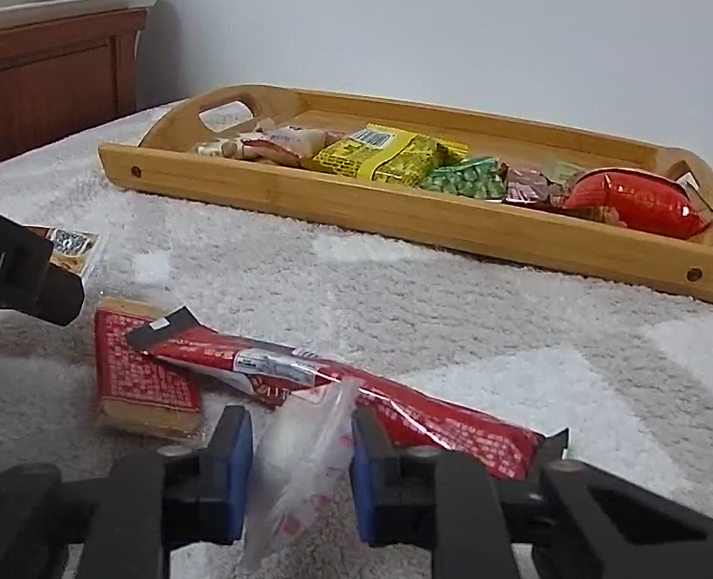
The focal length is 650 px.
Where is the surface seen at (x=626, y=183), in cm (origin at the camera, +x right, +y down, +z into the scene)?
(14.4, -5.5, 32.3)

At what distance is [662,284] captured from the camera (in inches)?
11.81

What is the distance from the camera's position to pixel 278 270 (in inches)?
12.01

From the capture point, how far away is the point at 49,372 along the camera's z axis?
228 mm

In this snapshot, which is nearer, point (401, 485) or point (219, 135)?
point (401, 485)

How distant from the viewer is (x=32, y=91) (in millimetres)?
581

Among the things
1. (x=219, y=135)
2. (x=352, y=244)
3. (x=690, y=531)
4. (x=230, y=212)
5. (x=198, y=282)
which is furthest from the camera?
(x=219, y=135)

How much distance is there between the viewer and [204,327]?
237mm

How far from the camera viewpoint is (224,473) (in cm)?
9.9

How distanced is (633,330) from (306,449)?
0.20 metres

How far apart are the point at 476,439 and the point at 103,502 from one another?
12.9 centimetres

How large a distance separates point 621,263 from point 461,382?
0.12 meters

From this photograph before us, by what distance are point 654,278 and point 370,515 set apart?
0.25 metres

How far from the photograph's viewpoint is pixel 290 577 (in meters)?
0.14

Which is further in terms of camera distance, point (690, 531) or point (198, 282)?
point (198, 282)

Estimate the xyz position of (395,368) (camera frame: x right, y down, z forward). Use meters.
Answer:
(0.015, 0.030, 0.244)

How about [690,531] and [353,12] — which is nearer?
[690,531]

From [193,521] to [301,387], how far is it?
11.3 centimetres

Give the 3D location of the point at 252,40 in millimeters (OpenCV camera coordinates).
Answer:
(-126, -309, 758)

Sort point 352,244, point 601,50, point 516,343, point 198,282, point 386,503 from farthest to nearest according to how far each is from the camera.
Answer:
point 601,50 > point 352,244 > point 198,282 > point 516,343 > point 386,503

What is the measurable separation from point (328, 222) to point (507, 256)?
0.322 ft

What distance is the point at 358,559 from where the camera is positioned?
0.15 meters

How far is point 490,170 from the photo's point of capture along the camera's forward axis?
35.6 cm
